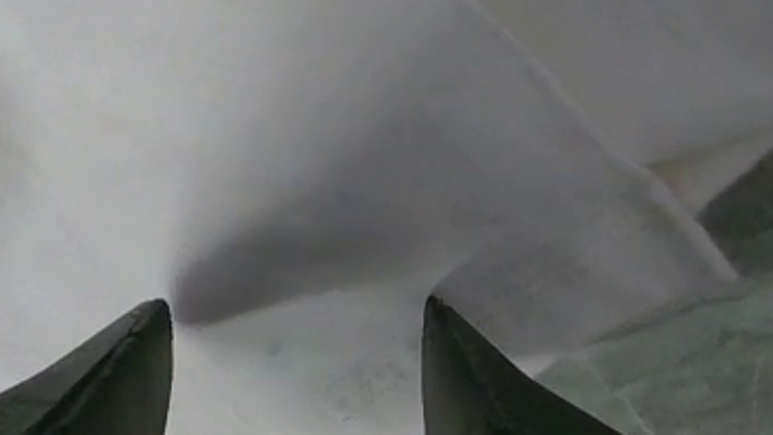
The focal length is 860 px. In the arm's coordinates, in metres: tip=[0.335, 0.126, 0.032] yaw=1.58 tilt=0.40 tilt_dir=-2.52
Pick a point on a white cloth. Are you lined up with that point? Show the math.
White cloth: at (33, 16)
Spot straight below the gripper: (314, 279)
Error right in the picture ≈ -0.052 m
Error up in the picture ≈ 0.046 m
Picture right, in the arm's axes = (cos(yaw), sin(yaw)) = (cos(1.58), sin(1.58)) = (-0.009, 1.000)
Picture up, in the arm's axes = (-sin(yaw), cos(yaw)) = (-1.000, -0.009)
Move = error right × picture right + error up × picture up = -0.052 × (-0.009, 1.000) + 0.046 × (-1.000, -0.009) = (-0.046, -0.052) m
Goal = tip + move = (0.335, 0.126) + (-0.046, -0.052) = (0.289, 0.074) m
Distance to move = √((-0.046)² + (-0.052)²) = 0.069 m
Lined up (within 0.02 m)? 0.069 ≥ 0.02, so no
